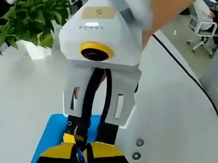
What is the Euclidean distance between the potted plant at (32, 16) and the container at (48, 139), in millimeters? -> Around 431mm
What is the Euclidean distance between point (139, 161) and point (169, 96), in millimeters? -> Around 183mm
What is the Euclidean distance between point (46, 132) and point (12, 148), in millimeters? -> Around 125mm
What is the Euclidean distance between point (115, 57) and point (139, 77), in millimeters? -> Around 44mm
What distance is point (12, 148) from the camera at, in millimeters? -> Around 230mm
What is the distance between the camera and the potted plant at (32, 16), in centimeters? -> Around 40.4cm
